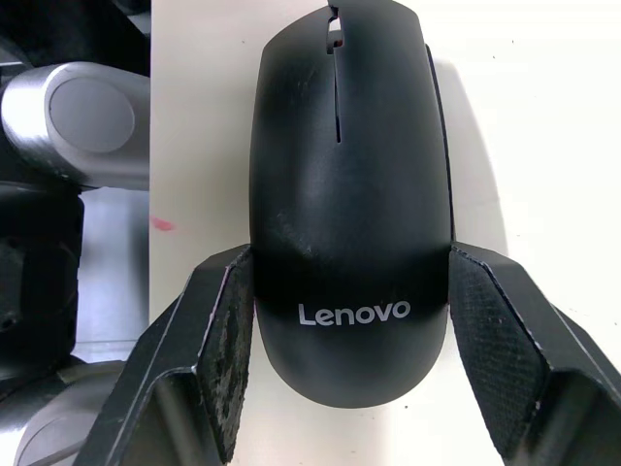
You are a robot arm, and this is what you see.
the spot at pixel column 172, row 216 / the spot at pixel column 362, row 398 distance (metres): 0.091
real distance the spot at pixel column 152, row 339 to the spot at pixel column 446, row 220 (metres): 0.073
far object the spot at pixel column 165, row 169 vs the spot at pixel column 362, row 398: spot at pixel column 165, row 169
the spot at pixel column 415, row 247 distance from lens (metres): 0.088
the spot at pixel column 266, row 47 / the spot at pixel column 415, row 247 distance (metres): 0.075
